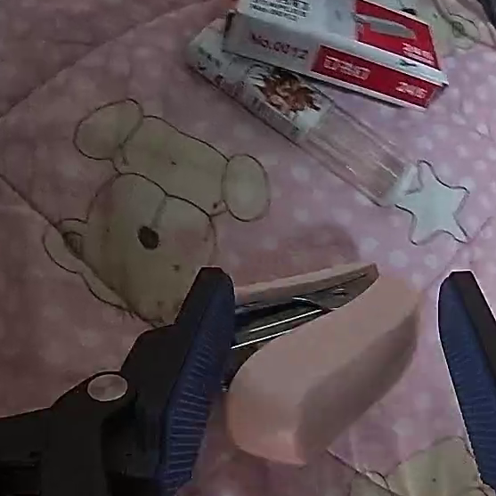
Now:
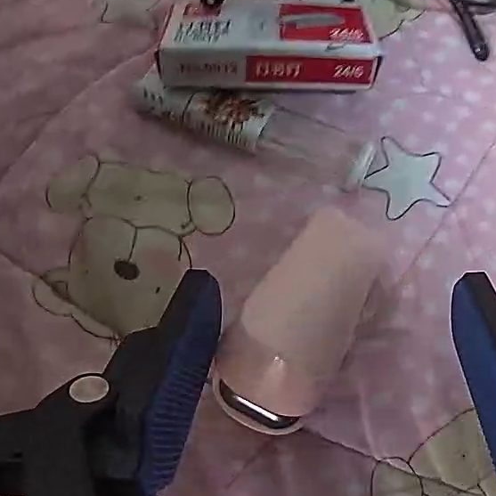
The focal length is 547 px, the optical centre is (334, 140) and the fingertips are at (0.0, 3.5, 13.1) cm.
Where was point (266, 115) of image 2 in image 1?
[321, 109]
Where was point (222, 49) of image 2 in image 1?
[298, 32]
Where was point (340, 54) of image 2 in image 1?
[410, 71]
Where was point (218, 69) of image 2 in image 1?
[287, 50]
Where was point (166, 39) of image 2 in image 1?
[242, 3]
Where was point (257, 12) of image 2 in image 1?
[332, 0]
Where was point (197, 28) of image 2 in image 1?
[274, 1]
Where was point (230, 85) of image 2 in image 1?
[293, 70]
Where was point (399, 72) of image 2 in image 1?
[444, 98]
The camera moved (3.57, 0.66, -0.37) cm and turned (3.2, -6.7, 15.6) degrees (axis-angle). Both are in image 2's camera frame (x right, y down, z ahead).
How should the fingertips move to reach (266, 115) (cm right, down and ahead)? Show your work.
Match in image 1: (321, 109)
Lens distortion: small
With the camera's turn undone = (321, 109) rotated by (-3.2, 6.7, -15.6) degrees = (381, 135)
Disparity in x = 381 - 266 = 115 px
Pixels from centre = 381 - 334 = 47 px
Depth = (focal length * move right - pixels from centre * move ahead) / disparity = (547 * 3.57 - 47 * (-0.37)) / 115 = (1952.79 - (-17.39)) / 115 = 1970.18 / 115 = 17.1 cm
Right of the camera = (x - centre x) * depth / focal length = (266 - 334) * 17.1 / 547 = -2.1 cm
Down from the camera = (y - centre y) * depth / focal length = (115 - 140) * 17.1 / 547 = -0.8 cm
Offset = (right, down, depth) - fingertips = (-2.1, -0.8, 17.1) - (0.0, 3.5, 13.1) = (-2.1, -4.3, 4.0) cm
Between the fingers? no
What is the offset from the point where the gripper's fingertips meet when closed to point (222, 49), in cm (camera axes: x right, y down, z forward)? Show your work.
Match in image 1: (298, 32)
Lens distortion: small
With the camera's turn undone = (298, 32) rotated by (-3.2, 6.7, -15.6) degrees = (338, 68)
Disparity in x = 338 - 222 = 116 px
Pixels from centre = 338 - 334 = 4 px
Depth = (focal length * move right - pixels from centre * move ahead) / disparity = (547 * 3.57 - 4 * (-0.37)) / 116 = (1952.79 - (-1.48)) / 116 = 1954.27 / 116 = 16.8 cm
Right of the camera = (x - centre x) * depth / focal length = (222 - 334) * 16.8 / 547 = -3.4 cm
Down from the camera = (y - centre y) * depth / focal length = (49 - 140) * 16.8 / 547 = -2.8 cm
Offset = (right, down, depth) - fingertips = (-3.4, -2.8, 16.8) - (0.0, 3.5, 13.1) = (-3.4, -6.3, 3.7) cm
Between the fingers? no
